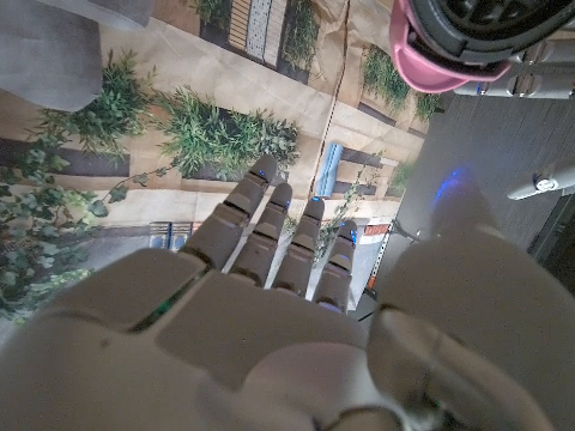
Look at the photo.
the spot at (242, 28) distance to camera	0.41 meters
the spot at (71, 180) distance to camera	0.35 meters
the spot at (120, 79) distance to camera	0.35 meters
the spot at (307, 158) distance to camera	0.56 meters
